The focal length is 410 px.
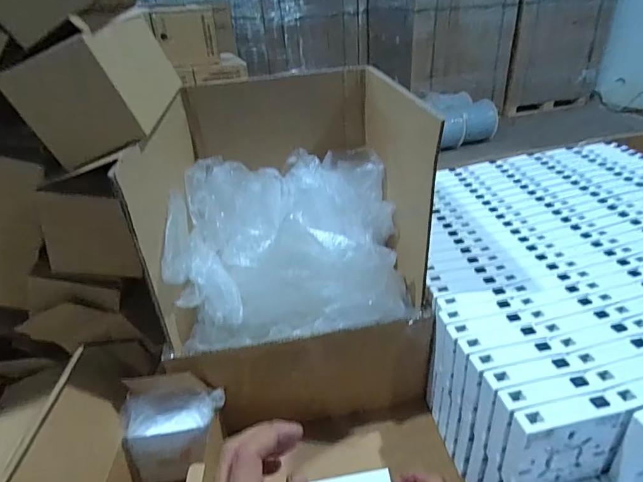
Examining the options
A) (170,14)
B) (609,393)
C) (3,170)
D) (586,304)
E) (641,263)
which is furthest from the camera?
(170,14)

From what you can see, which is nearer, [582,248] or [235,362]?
[235,362]

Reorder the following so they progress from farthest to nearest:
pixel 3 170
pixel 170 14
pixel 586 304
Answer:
pixel 170 14 > pixel 586 304 > pixel 3 170

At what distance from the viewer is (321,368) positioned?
19.41 inches

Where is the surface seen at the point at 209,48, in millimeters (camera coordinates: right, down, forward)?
(-676, -1161, 2439)

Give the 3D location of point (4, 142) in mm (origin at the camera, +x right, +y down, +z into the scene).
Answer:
(-295, -92, 379)

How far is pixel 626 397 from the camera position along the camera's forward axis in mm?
347

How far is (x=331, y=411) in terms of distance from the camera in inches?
20.66

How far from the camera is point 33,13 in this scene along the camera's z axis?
37.4cm

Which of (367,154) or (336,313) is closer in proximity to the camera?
(336,313)

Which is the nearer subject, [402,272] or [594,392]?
[594,392]

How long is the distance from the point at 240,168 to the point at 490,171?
448 millimetres

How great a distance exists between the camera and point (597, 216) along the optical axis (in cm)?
59.2

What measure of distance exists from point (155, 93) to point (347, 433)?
0.496 metres

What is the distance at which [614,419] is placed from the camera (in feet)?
1.112

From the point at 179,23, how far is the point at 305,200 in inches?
95.26

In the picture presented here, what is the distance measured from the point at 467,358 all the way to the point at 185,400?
310 mm

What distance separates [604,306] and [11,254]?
62.7 centimetres

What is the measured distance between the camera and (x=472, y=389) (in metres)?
0.400

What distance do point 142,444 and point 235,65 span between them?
251.2 centimetres

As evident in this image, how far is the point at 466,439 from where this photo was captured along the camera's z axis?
438 millimetres

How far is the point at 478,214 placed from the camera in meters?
0.619

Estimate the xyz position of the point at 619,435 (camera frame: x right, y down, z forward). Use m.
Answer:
(0.250, 0.163, 0.348)
